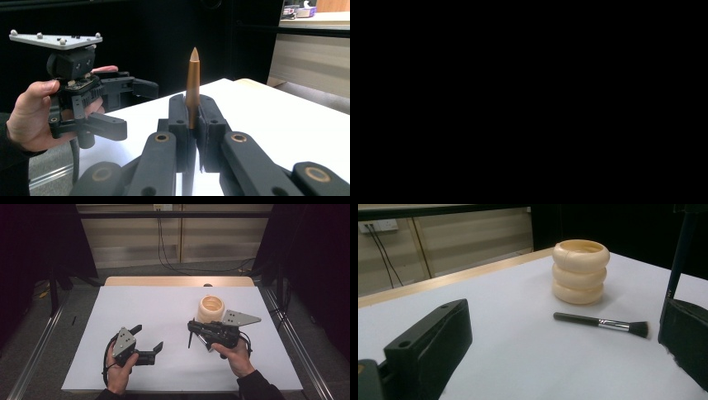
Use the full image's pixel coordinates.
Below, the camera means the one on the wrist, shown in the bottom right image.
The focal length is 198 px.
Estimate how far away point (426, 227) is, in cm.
131.0
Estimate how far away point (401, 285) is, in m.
1.316
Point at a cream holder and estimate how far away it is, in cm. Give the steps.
Location: (581, 271)
Opposite edges: (552, 272), (606, 272)
Size in pixels = 606 - 552 = 54 px
True size ~ 9.6 cm
Depth = focal length * true size / size in pixels = 198 * 9.6 / 54 = 35.2 cm
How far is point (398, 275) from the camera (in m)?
1.285
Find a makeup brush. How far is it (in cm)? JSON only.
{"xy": [603, 323], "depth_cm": 31.1}
